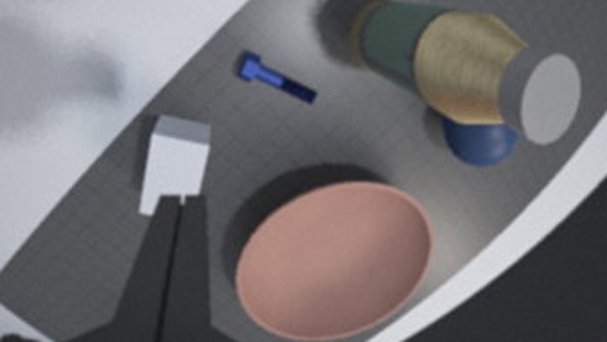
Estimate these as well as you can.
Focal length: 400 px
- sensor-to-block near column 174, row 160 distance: 22 cm
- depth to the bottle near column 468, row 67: 14 cm
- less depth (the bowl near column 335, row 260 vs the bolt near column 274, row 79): the bolt
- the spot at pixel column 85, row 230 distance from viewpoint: 27 cm
